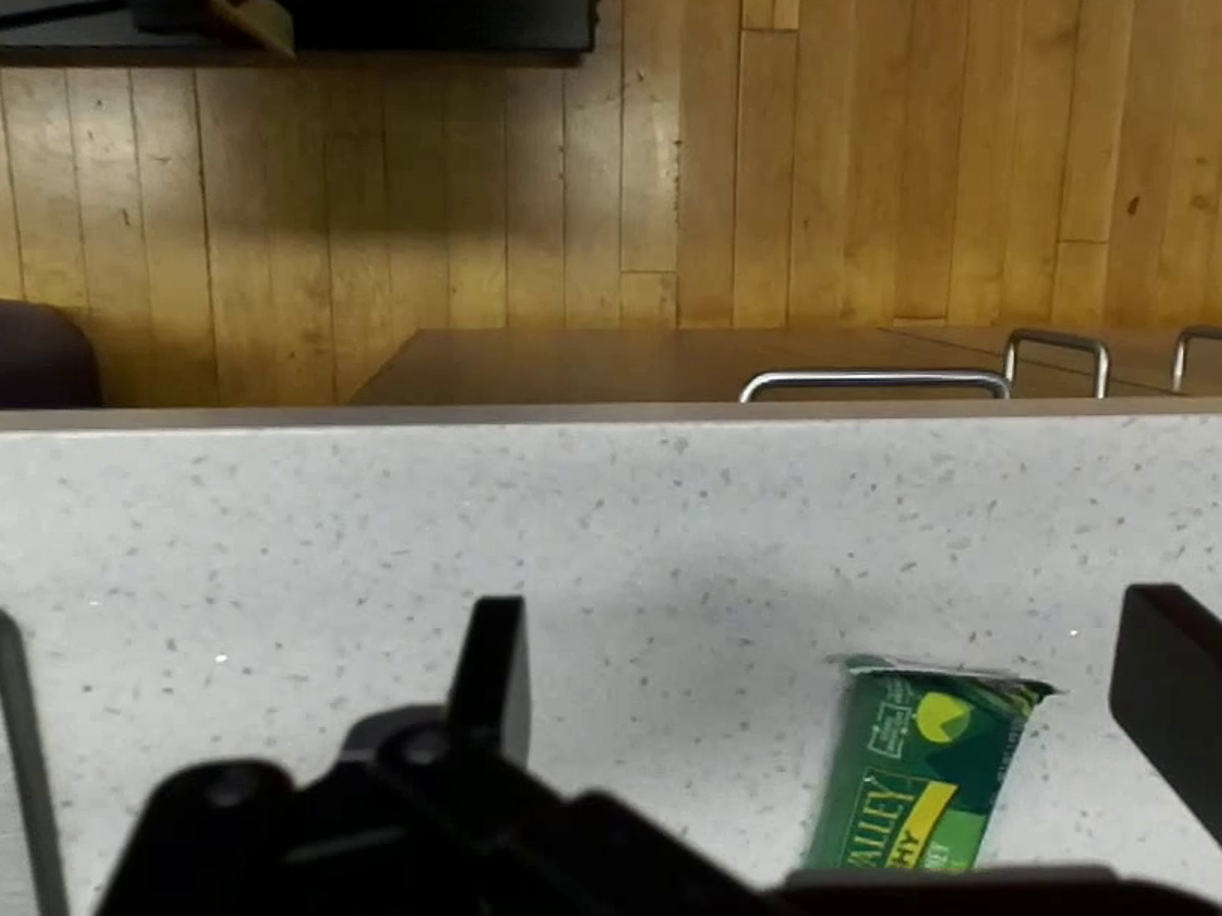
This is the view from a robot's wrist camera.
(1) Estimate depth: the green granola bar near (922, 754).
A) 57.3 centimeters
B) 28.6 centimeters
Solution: B)
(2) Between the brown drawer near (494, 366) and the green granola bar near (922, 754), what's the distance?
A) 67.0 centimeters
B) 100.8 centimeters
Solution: A)
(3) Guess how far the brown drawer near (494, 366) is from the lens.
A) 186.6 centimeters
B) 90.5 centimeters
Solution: B)
